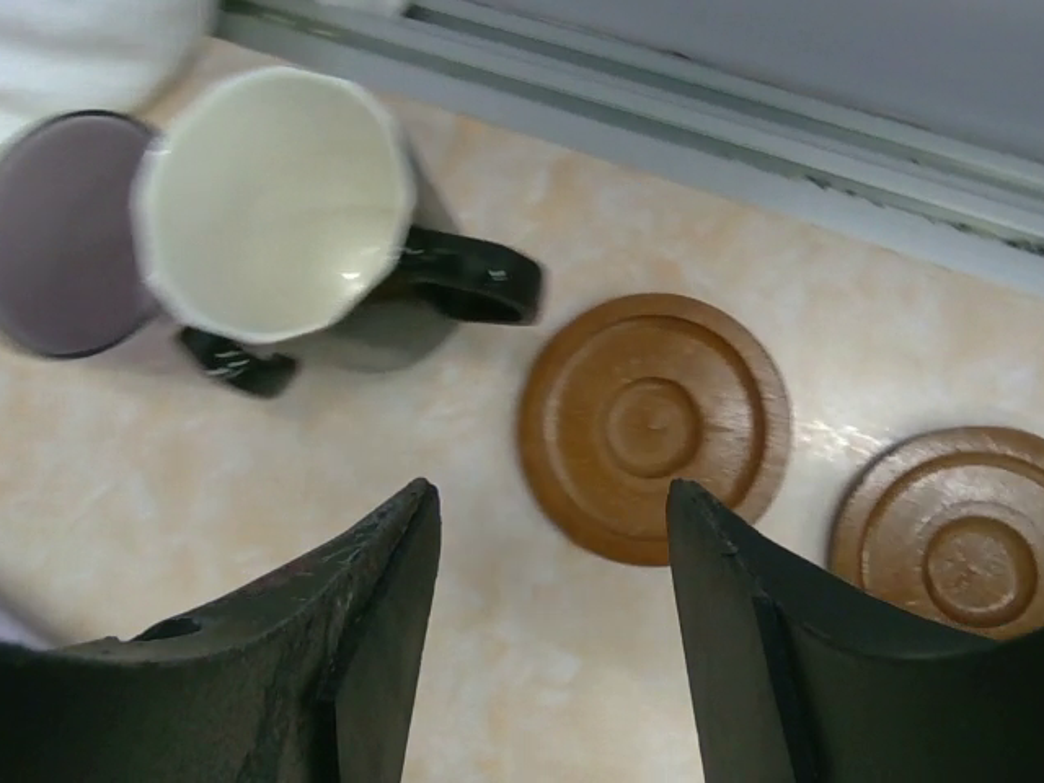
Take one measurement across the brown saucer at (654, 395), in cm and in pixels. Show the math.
Actual size ≈ 10.9 cm
Opposite edges: (531, 484), (773, 365)
Size in the image = √((773 − 531)² + (484 − 365)²) = 270 px
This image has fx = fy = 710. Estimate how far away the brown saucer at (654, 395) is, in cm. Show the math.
Depth = focal length × actual size / size in the image = 710 × 10.9 / 270 = 28.7 cm
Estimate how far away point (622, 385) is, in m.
0.291
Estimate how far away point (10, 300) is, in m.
0.246
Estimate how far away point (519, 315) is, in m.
0.230
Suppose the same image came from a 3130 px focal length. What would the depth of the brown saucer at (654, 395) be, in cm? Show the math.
Depth = focal length × actual size / size in the image = 3130 × 10.9 / 270 = 126.4 cm
